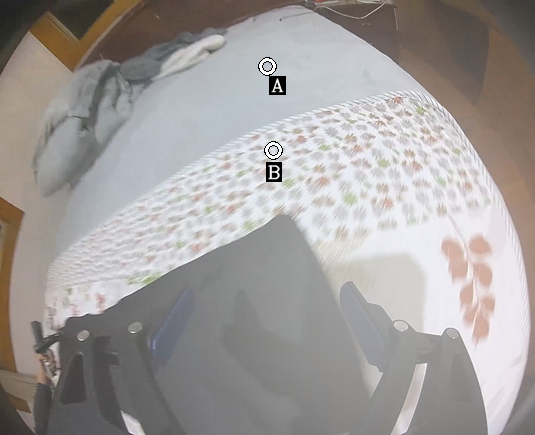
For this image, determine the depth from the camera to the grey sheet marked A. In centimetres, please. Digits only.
36.4

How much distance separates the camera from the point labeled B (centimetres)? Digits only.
24.5

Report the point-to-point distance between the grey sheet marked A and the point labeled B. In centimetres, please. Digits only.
29.7

